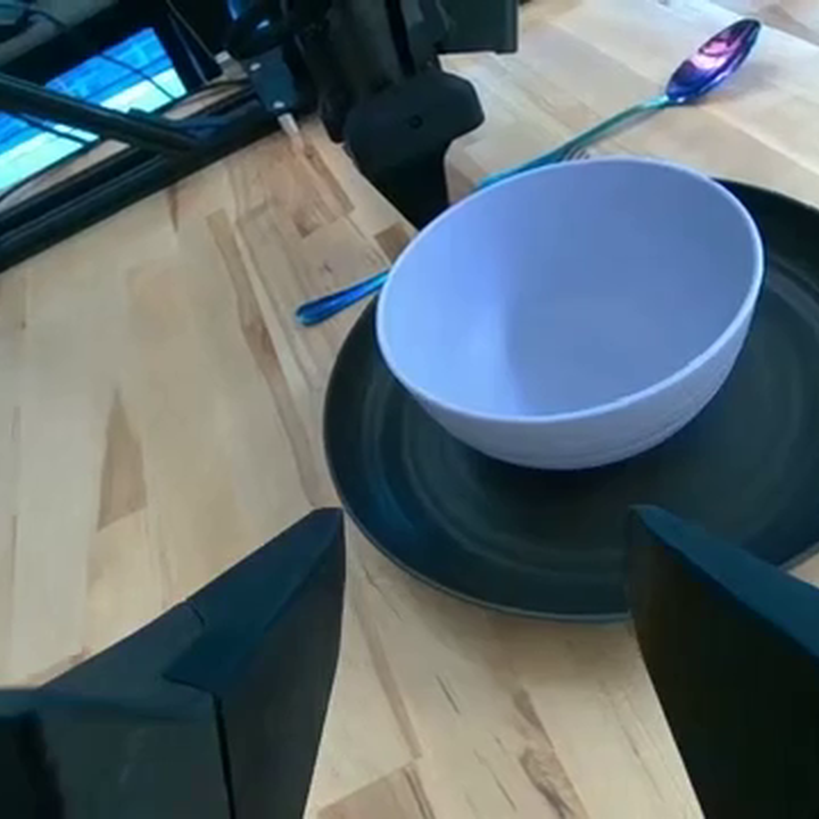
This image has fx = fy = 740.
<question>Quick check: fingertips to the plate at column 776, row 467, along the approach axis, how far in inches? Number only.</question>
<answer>6.9</answer>
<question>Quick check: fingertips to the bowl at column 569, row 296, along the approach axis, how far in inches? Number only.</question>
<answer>10.4</answer>
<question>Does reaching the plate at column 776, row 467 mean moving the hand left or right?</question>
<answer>right</answer>
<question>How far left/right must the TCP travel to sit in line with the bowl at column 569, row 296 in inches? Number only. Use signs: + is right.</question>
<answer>2.3</answer>
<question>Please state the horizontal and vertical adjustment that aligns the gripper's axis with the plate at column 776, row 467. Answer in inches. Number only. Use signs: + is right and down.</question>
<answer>(5.1, 2.7)</answer>
